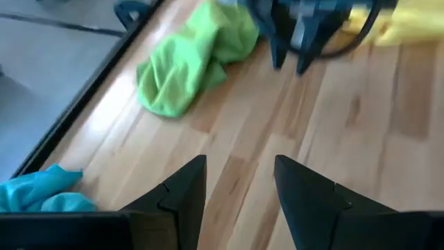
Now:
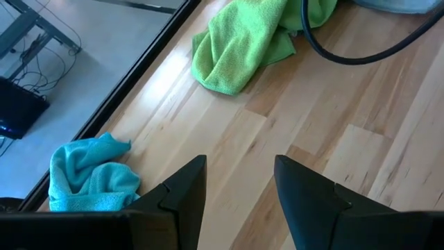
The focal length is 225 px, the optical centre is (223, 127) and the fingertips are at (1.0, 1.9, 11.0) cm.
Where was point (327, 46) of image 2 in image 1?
[251, 73]
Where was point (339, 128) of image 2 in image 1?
[264, 137]
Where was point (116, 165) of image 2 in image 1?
[69, 195]
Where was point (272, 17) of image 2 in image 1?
[205, 49]
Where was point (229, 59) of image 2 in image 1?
[171, 86]
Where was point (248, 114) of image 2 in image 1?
[192, 133]
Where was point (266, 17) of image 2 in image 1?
[200, 49]
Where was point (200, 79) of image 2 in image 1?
[147, 105]
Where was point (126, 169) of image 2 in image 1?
[80, 197]
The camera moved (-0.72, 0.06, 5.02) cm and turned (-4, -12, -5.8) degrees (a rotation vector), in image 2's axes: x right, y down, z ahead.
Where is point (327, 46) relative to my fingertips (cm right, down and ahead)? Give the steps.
Match in image 1: (251, 73)
Lens distortion: small, but the parallax is too slight for a reliable depth
Depth by eye: about 30.3 cm
Right of the camera = (x - centre x) * depth / focal length = (327 - 223) * 30.3 / 225 = 14.0 cm
Down from the camera = (y - centre y) * depth / focal length = (46 - 127) * 30.3 / 225 = -10.9 cm
Offset = (right, down, depth) - fingertips = (14.0, -10.9, 30.3) - (1.0, 1.9, 11.0) = (13.0, -12.8, 19.3) cm
Is that point where the fingertips would close? no
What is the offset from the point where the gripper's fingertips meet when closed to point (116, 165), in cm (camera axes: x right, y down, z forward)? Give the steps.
Match in image 1: (69, 195)
Lens distortion: small, but the parallax is too slight for a reliable depth
Depth by eye: about 31.1 cm
Right of the camera = (x - centre x) * depth / focal length = (116 - 223) * 31.1 / 225 = -14.8 cm
Down from the camera = (y - centre y) * depth / focal length = (165 - 127) * 31.1 / 225 = 5.3 cm
Offset = (right, down, depth) - fingertips = (-14.8, 5.3, 31.1) - (1.0, 1.9, 11.0) = (-15.8, 3.4, 20.1) cm
Is that point where the fingertips would close? no
